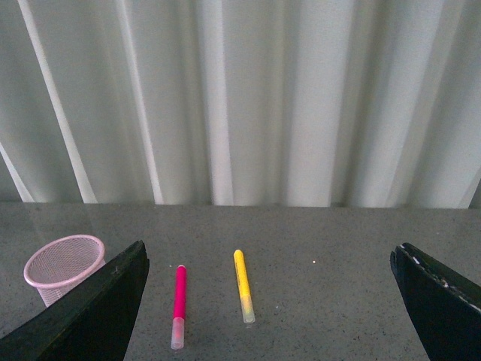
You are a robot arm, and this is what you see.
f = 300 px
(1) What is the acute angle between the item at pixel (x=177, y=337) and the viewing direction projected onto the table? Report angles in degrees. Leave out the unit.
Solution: 7
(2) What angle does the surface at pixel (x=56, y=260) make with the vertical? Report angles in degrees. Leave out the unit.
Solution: 35
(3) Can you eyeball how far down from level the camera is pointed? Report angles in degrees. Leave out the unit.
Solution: 28
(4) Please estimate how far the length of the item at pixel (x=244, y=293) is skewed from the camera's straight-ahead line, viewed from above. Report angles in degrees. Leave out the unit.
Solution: 7
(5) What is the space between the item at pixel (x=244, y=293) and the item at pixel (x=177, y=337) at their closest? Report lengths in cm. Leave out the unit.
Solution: 7.7
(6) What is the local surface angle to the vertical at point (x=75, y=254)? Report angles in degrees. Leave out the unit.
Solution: 34
